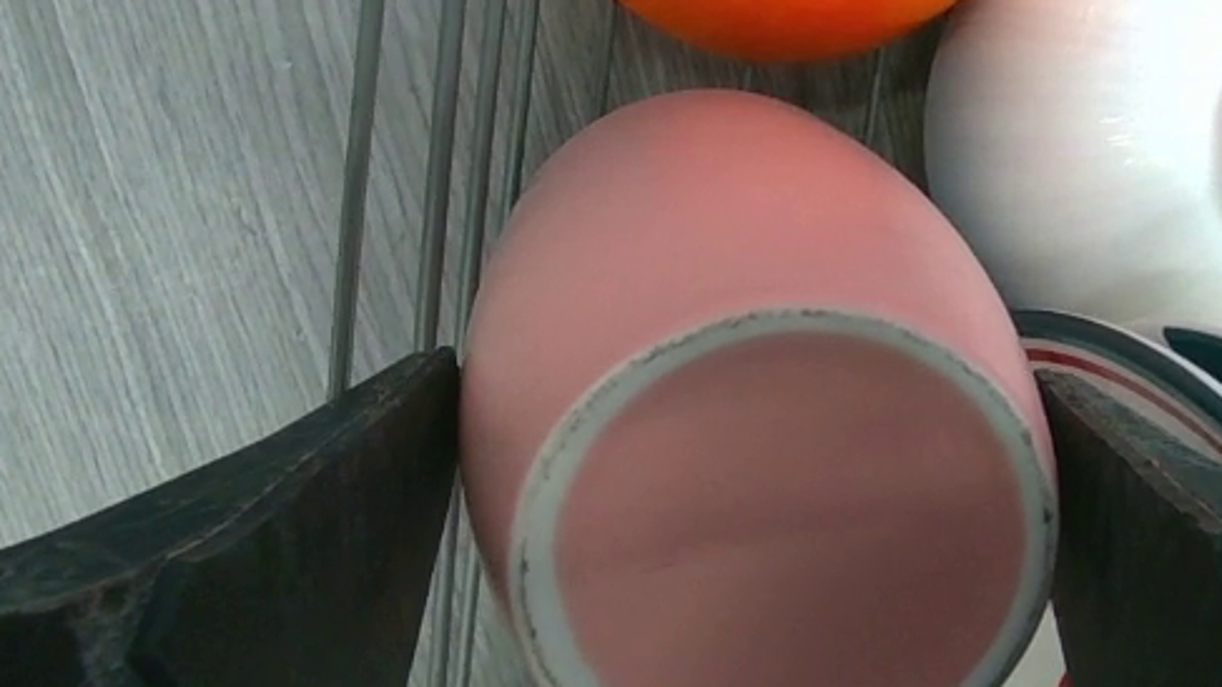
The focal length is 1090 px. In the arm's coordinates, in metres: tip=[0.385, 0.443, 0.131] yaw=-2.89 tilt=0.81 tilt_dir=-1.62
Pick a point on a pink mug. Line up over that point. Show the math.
Pink mug: pixel (756, 432)
Where the gripper would land: (736, 381)
Error right in the image ≈ -0.009 m
Error up in the image ≈ 0.004 m
Image right, in the arm's axes = (cos(yaw), sin(yaw)) = (cos(-2.89), sin(-2.89)) = (-0.969, -0.249)
Image up, in the arm's axes = (-sin(yaw), cos(yaw)) = (0.249, -0.969)
Move = error right * image right + error up * image up = -0.009 * (-0.969, -0.249) + 0.004 * (0.249, -0.969) = (0.010, -0.002) m
Target = tip + move = (0.385, 0.443) + (0.010, -0.002) = (0.395, 0.441) m
Distance to move = sqrt(0.010^2 + (-0.002)^2) = 0.010 m
Lined up already (within 0.02 m)? 0.010 < 0.02, so yes
